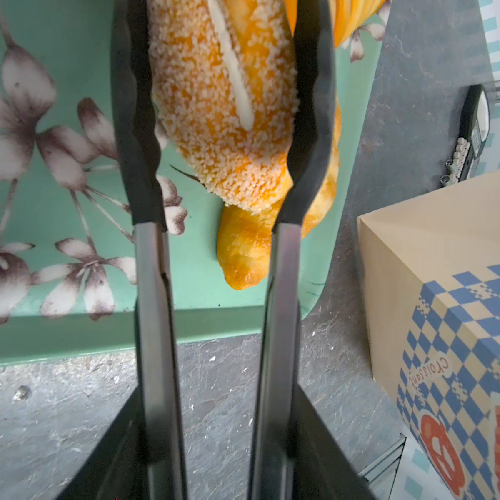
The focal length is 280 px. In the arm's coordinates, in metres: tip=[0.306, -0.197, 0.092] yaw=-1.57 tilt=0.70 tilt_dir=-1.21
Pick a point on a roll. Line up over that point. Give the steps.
Roll: pixel (243, 255)
Where the gripper would land: (126, 315)
Gap right in the picture ≈ 0.061 m
Gap up in the picture ≈ 0.026 m
Picture right, in the arm's axes = (cos(yaw), sin(yaw)) = (cos(-1.57), sin(-1.57)) = (0.001, -1.000)
Picture up, in the arm's axes = (-sin(yaw), cos(yaw)) = (1.000, 0.001)
Move = gap right × picture right + gap up × picture up = 0.061 × (0.001, -1.000) + 0.026 × (1.000, 0.001) = (0.026, -0.061) m
Goal = tip + move = (0.306, -0.197) + (0.026, -0.061) = (0.332, -0.258) m
Distance to move = √(0.026² + (-0.061)²) = 0.066 m
Lined up before the move (within 0.02 m)? 0.066 ≥ 0.02, so no
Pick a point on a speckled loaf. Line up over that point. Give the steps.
Speckled loaf: pixel (222, 108)
Where the gripper would land: (126, 315)
Gap right in the picture ≈ 0.020 m
Gap up in the picture ≈ 0.092 m
Picture right, in the arm's axes = (cos(yaw), sin(yaw)) = (cos(-1.57), sin(-1.57)) = (0.001, -1.000)
Picture up, in the arm's axes = (-sin(yaw), cos(yaw)) = (1.000, 0.001)
Move = gap right × picture right + gap up × picture up = 0.020 × (0.001, -1.000) + 0.092 × (1.000, 0.001) = (0.092, -0.020) m
Goal = tip + move = (0.306, -0.197) + (0.092, -0.020) = (0.398, -0.217) m
Distance to move = √(0.092² + (-0.020)²) = 0.094 m
Lined up before the move (within 0.02 m)? 0.094 ≥ 0.02, so no
